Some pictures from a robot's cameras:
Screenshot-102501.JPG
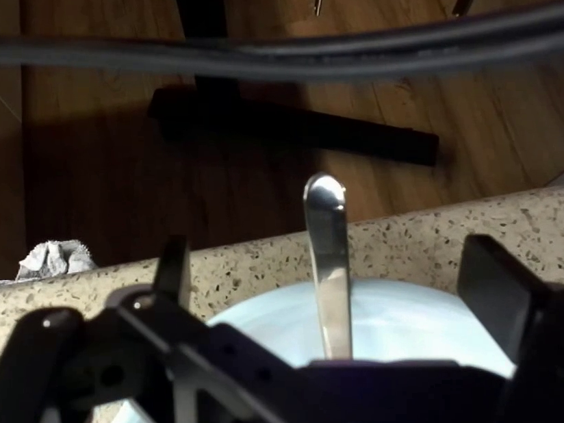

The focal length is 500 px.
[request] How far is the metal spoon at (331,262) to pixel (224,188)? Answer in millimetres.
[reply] roughly 1013 millimetres
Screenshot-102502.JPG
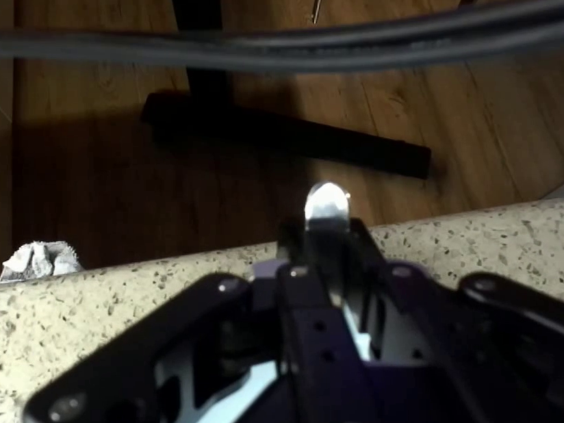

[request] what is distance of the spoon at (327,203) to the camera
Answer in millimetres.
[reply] Roughly 164 millimetres.
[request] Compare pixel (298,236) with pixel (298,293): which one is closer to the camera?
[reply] It's pixel (298,293).
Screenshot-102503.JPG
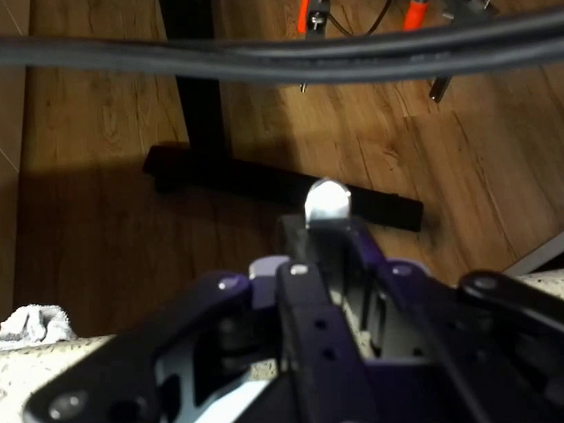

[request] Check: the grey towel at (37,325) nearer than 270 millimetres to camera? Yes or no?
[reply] No.
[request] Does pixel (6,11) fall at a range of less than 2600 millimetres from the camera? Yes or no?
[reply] Yes.
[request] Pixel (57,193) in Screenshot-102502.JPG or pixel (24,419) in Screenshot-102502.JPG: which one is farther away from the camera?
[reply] It's pixel (57,193) in Screenshot-102502.JPG.
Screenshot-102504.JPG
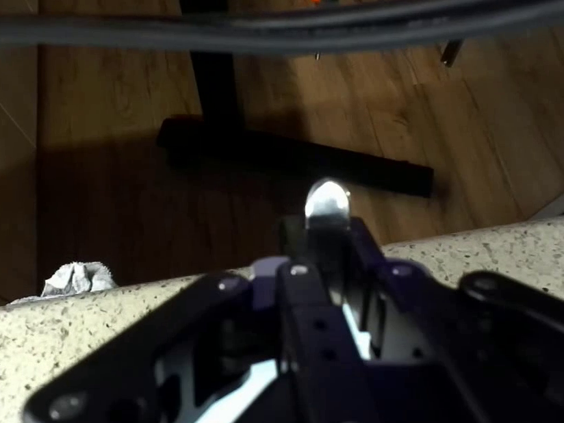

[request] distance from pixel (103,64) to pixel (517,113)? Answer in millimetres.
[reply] roughly 1116 millimetres
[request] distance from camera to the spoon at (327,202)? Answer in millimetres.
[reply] Around 159 millimetres.
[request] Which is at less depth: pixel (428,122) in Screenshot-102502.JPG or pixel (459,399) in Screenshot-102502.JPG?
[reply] It's pixel (459,399) in Screenshot-102502.JPG.
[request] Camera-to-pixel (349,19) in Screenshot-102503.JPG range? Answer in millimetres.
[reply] It's 1533 millimetres away.
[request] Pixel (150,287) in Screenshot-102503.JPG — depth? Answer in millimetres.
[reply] Estimated at 1127 millimetres.
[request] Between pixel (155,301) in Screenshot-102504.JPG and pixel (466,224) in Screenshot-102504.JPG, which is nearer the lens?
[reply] Pixel (155,301) in Screenshot-102504.JPG is nearer the lens.
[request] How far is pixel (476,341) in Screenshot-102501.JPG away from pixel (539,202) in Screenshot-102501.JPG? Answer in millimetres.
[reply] The distance is about 126 millimetres.
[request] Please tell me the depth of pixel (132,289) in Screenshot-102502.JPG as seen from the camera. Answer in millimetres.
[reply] Pixel (132,289) in Screenshot-102502.JPG sits about 240 millimetres away.
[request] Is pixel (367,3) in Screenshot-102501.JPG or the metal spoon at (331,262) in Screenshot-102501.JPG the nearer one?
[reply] The metal spoon at (331,262) in Screenshot-102501.JPG sits closer.
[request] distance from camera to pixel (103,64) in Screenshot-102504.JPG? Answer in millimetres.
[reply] 1372 millimetres, roughly.
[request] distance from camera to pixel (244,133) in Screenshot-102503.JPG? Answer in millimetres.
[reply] It's about 1328 millimetres away.
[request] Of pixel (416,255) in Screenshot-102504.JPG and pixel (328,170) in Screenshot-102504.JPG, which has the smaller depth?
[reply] Pixel (416,255) in Screenshot-102504.JPG, by the look of it.
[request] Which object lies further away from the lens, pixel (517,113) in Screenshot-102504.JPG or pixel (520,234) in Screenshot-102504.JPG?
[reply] Pixel (517,113) in Screenshot-102504.JPG is deeper.
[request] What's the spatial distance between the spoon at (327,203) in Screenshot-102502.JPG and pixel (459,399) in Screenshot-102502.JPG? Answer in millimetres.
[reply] That's roughly 87 millimetres.
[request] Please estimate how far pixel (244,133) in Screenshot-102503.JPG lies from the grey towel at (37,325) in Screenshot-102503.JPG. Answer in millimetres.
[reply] Close to 1026 millimetres.
